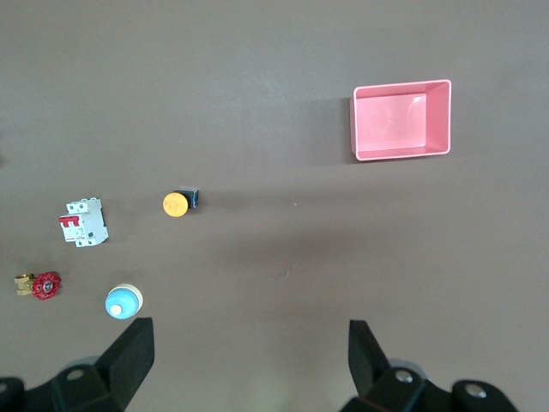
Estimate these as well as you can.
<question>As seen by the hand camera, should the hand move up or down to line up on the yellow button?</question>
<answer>up</answer>
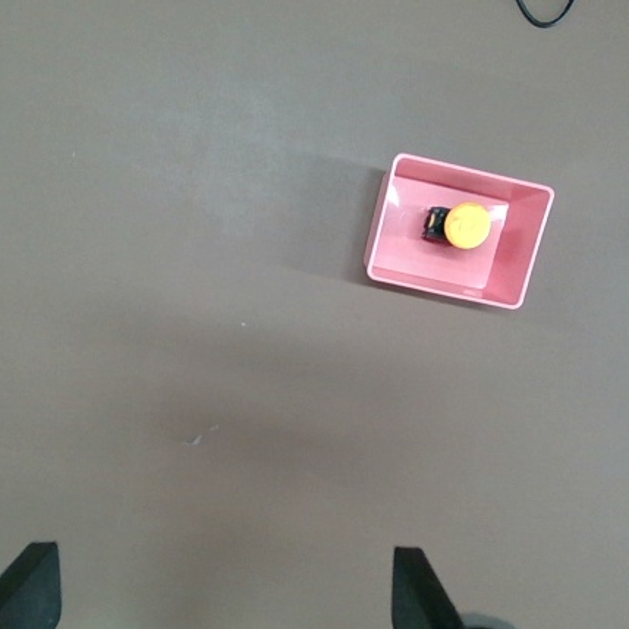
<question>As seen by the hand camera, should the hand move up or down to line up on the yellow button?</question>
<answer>up</answer>
